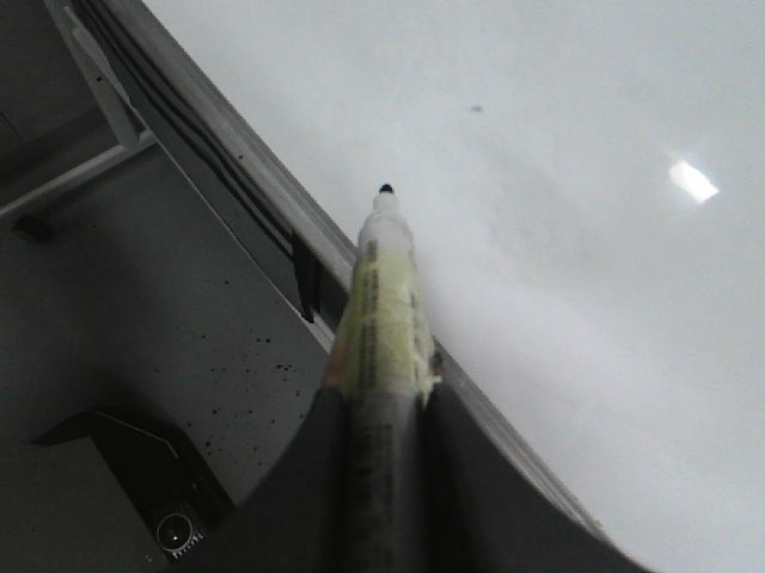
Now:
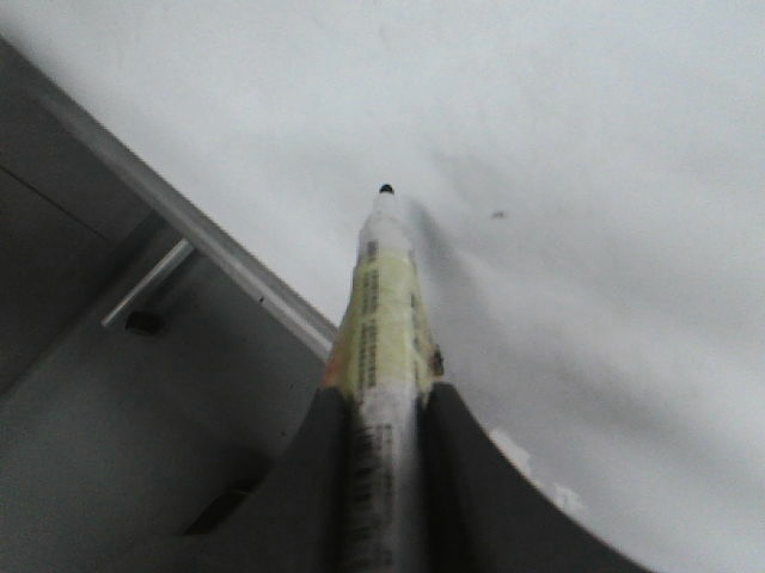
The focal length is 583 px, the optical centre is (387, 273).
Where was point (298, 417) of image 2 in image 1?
[177, 357]
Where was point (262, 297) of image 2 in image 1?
[241, 155]
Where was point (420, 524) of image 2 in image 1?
on the gripper
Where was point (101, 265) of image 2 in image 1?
[3, 157]
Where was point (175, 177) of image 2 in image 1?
[183, 33]
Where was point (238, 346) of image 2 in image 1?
[131, 276]
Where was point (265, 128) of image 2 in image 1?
[291, 3]
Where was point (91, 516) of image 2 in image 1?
out of view
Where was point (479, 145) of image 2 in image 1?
[474, 49]
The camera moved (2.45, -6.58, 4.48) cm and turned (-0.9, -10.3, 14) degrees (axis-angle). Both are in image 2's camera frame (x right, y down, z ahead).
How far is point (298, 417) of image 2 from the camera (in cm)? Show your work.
Match in image 1: (177, 357)
Lens distortion: small
Without the rotation = (177, 357) rotated by (0.9, 10.3, -14) degrees = (313, 378)
Shift in y = 378 - 417 = -39 px
Pixels from centre = 378 - 273 = 105 px
Depth = (focal length · move down - pixels from centre · move ahead) / shift = (583 · (-6.58) - 105 · 4.48) / (-39) = (-3836.14 - 470.4) / (-39) = -4306.54 / (-39) = 110.4 cm
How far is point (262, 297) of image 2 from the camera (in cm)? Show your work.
Match in image 1: (241, 155)
Lens distortion: small
Without the rotation = (241, 155) rotated by (0.9, 10.3, -14) degrees = (323, 175)
Shift in y = 175 - 297 = -122 px
Pixels from centre = 175 - 273 = -98 px
Depth = (focal length · move down - pixels from centre · move ahead) / shift = (583 · (-6.58) - (-98) · 4.48) / (-122) = (-3836.14 - (-439.04)) / (-122) = -3397.1 / (-122) = 27.8 cm
